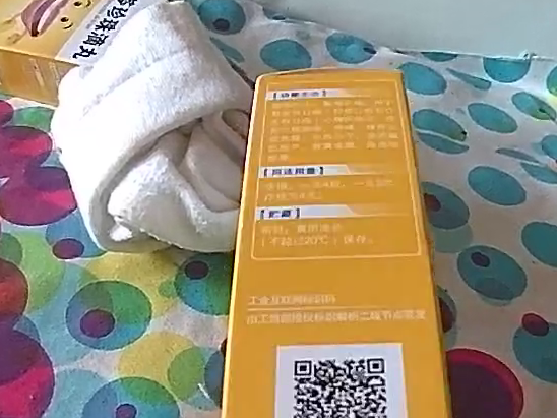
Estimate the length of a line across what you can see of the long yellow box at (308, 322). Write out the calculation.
Real size ≈ 2.9 cm
Opposite edges: (228, 322), (441, 322)
Apparent size = 441 - 228 = 213 px
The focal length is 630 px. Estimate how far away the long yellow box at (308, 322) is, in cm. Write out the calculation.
Distance from the camera = focal length × real size / apparent size = 630 × 2.9 / 213 = 8.6 cm
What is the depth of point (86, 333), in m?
0.16
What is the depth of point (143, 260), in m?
0.18
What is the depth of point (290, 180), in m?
0.10
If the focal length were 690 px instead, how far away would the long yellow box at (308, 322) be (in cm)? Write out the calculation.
Distance from the camera = focal length × real size / apparent size = 690 × 2.9 / 213 = 9.4 cm
